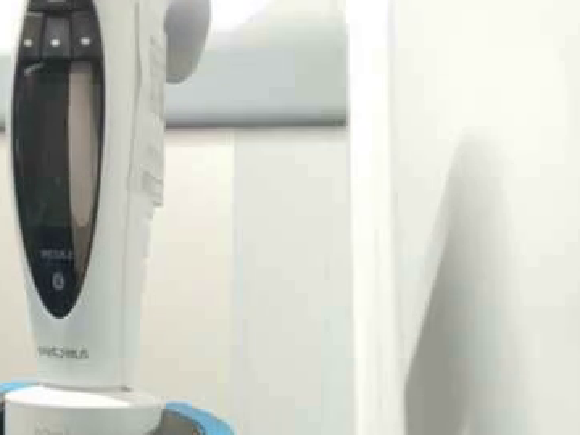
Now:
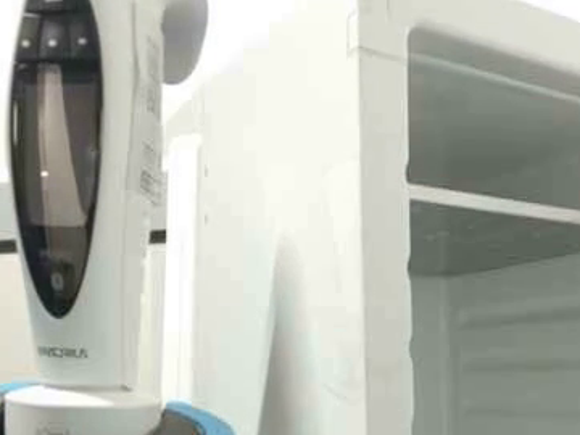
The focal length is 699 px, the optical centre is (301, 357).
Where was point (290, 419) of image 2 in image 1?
[470, 358]
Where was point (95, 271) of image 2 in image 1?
moved
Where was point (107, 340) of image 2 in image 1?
moved
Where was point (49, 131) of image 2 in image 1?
moved
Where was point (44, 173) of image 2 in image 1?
moved
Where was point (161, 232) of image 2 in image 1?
[342, 117]
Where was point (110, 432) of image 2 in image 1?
moved
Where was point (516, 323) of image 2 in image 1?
out of view
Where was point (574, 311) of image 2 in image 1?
out of view
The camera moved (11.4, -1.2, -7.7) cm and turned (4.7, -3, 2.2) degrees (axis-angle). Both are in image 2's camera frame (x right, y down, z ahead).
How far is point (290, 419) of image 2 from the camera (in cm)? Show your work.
Same point in image 1: (470, 358)
Lens distortion: small
With the camera's turn undone = (470, 358) rotated by (-4.7, 3, -2.2) degrees = (511, 409)
Disparity in x = 511 - 290 = 221 px
Pixels from centre = 511 - 301 = 210 px
Depth = (focal length · move right - pixels from centre · move ahead) / disparity = (699 · 11.4 - 210 · (-7.7)) / 221 = (7968.6 - (-1617)) / 221 = 9585.6 / 221 = 43.4 cm
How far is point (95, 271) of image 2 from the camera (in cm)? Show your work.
Same point in image 1: it moved, so can't triangulate
Depth by eye ≈ 11.9 cm
